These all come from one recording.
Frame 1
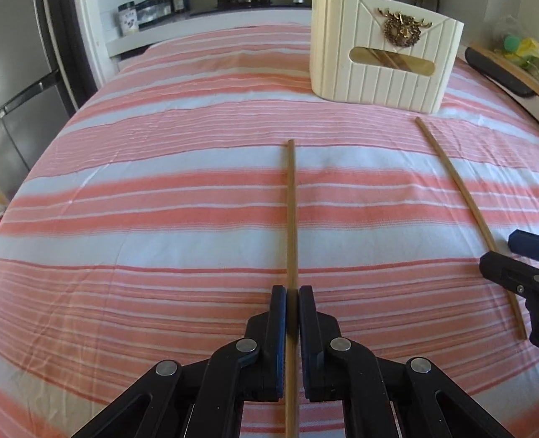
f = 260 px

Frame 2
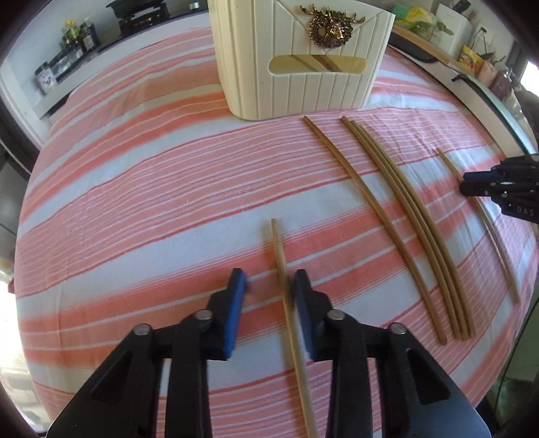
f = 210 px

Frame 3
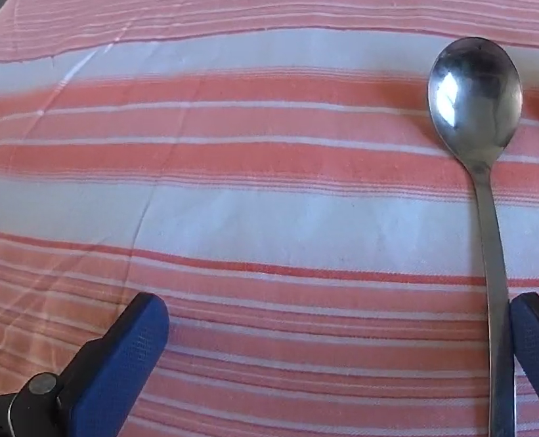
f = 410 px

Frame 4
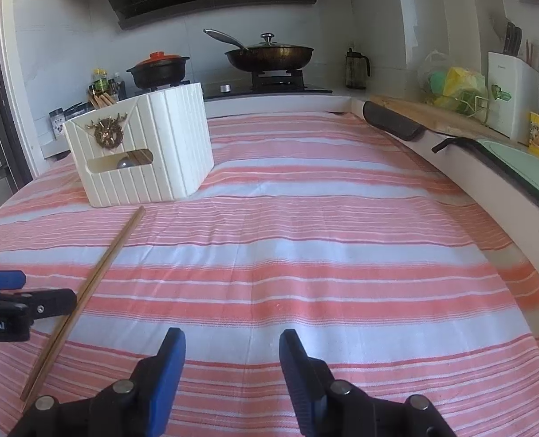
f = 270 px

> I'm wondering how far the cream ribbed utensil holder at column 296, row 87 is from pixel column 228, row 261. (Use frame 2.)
Best guess: 0.153 m.
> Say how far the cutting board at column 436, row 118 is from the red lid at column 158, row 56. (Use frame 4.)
It's about 0.944 m.
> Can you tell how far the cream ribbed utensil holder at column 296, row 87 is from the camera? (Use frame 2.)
Estimated at 0.153 m.
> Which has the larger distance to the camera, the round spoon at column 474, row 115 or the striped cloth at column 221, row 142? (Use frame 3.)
The striped cloth is further away.
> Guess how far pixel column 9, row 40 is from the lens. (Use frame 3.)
Its depth is about 0.216 m.
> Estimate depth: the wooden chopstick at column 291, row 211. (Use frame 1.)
The depth is 0.158 m.
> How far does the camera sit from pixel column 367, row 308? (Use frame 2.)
0.114 m.
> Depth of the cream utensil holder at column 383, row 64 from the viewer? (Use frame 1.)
Approximately 0.209 m.
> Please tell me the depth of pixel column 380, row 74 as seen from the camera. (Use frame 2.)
Looks like 0.236 m.
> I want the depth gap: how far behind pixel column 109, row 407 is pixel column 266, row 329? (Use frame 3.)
Something like 0.032 m.
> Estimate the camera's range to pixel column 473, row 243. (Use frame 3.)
I'd say 0.111 m.
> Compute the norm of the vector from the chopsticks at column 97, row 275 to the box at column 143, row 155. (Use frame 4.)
About 0.141 m, straight-line.
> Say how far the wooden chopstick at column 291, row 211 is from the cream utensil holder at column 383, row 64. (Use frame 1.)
Straight line: 0.189 m.
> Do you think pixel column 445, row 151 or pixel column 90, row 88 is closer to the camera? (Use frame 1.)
Pretty sure it's pixel column 445, row 151.
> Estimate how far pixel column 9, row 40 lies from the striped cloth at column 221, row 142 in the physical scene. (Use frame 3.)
It's about 0.201 m.
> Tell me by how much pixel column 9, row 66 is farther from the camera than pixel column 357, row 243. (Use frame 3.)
Roughly 0.082 m farther from the camera.
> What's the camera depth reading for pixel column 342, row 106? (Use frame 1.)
Somewhere near 0.239 m.
